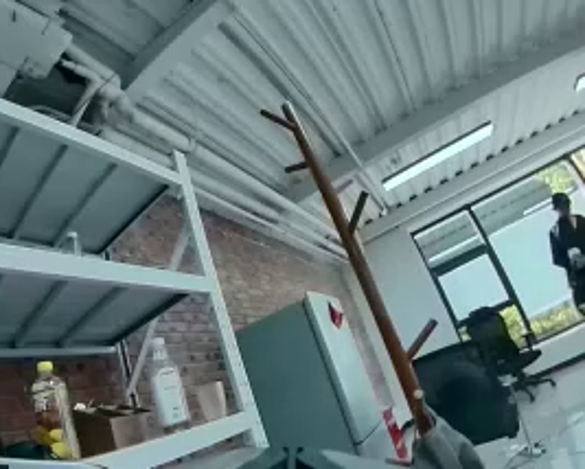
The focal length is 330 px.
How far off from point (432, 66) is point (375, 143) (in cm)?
85.1

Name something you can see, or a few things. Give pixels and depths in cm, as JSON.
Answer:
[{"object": "stand", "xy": [360, 264], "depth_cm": 65.8}]

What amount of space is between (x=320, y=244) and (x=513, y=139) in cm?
295.6

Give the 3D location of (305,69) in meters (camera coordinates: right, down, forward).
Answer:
(0.092, -1.163, 2.263)

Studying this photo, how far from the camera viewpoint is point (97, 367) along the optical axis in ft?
3.801

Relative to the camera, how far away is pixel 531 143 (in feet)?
13.114

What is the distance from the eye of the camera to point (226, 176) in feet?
8.203

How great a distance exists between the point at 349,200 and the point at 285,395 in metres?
2.984

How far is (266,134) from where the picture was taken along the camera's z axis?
107.65 inches

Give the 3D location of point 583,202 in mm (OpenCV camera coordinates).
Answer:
(3856, -568, 3632)

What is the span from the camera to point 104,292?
2.759 feet

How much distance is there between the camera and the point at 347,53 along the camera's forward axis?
2.252 meters

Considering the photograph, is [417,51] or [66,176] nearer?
[66,176]

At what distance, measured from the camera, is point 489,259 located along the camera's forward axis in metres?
4.186

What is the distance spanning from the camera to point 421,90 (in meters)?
2.778

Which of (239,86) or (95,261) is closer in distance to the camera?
(95,261)

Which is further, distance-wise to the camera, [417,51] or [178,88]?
[417,51]

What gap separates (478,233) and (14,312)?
496.2 centimetres
